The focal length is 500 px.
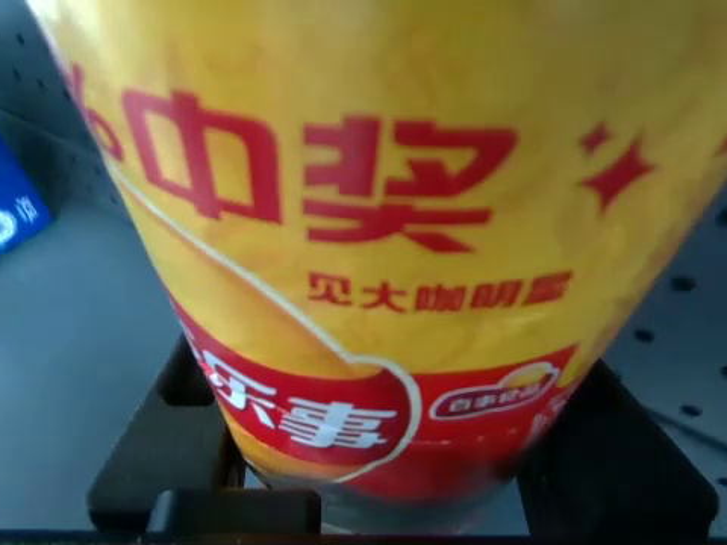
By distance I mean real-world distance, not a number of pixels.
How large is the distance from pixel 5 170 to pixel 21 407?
143mm

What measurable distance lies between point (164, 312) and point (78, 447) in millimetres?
90

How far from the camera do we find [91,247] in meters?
0.337

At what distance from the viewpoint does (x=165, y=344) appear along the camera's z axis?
285 millimetres

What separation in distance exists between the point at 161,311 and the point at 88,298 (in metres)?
0.053

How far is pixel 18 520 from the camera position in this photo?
0.217 metres

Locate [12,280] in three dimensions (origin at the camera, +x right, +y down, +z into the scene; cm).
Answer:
(-23.8, 0.6, 32.2)

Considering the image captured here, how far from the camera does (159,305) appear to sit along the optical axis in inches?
12.04

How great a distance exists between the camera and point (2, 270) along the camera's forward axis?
1.076 feet

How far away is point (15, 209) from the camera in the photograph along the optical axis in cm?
30.4

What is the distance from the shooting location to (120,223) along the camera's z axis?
13.77 inches

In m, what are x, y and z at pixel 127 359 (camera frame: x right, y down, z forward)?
(-0.136, 0.050, 0.278)

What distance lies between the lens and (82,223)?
347mm

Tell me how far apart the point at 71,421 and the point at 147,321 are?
0.070m

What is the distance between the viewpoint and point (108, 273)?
1.065 ft

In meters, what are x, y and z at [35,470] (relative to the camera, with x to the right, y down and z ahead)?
(-0.161, 0.097, 0.233)
